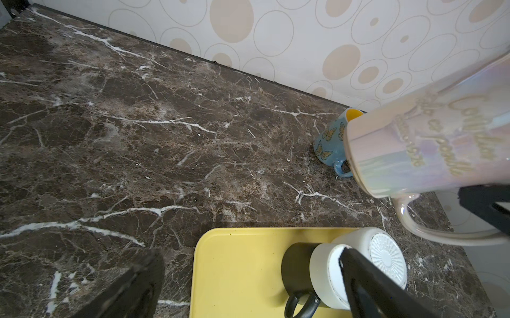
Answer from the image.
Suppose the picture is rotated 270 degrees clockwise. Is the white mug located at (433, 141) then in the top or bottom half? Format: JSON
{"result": "top"}

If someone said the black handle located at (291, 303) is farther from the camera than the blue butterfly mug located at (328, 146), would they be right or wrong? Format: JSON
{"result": "wrong"}

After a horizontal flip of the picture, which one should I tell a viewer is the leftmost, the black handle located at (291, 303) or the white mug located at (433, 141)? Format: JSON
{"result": "the white mug"}

